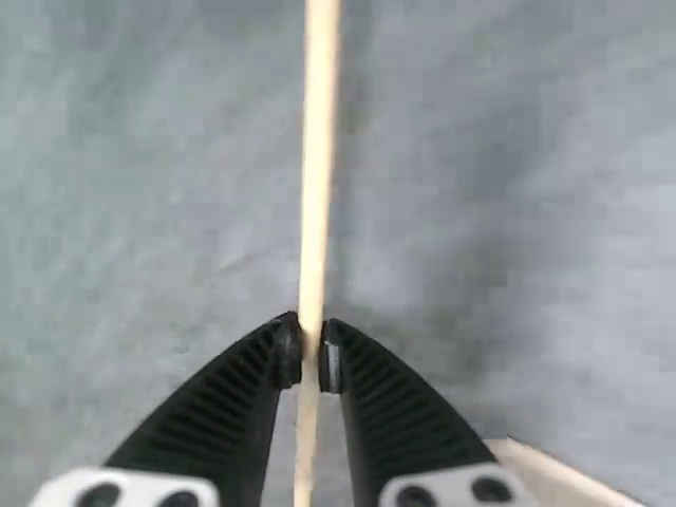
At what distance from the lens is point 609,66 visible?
0.121m

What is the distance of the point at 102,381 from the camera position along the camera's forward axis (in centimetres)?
14.4

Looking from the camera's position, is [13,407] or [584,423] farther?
[584,423]

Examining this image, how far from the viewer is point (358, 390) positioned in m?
0.103

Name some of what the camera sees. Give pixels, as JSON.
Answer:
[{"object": "loose chopstick", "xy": [318, 148]}]

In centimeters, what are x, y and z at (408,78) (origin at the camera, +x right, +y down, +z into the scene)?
(1.4, -4.3, 11.6)

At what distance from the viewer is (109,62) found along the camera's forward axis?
4.27 inches

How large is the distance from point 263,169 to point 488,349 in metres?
0.093

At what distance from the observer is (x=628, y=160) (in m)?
0.134

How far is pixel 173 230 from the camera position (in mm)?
128

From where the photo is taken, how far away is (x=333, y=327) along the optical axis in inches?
4.92

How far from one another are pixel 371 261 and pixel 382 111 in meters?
0.042

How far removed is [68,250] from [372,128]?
87mm

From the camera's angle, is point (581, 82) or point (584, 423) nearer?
point (581, 82)

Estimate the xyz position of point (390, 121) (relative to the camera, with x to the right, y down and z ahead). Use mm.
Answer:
(10, -34, 121)

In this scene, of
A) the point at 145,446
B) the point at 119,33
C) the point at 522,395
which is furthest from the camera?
the point at 522,395

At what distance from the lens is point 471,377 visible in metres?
0.163

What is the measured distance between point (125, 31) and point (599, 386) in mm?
182
